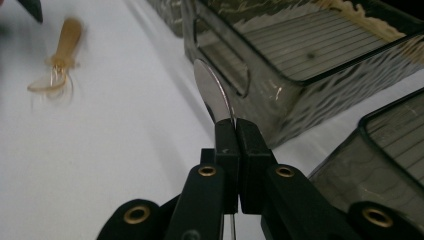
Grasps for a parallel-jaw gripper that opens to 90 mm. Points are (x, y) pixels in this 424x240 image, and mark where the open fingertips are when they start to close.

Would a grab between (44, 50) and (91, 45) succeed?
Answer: Yes

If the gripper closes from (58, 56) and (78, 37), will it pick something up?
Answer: No

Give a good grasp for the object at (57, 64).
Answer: [[50, 49], [84, 47]]

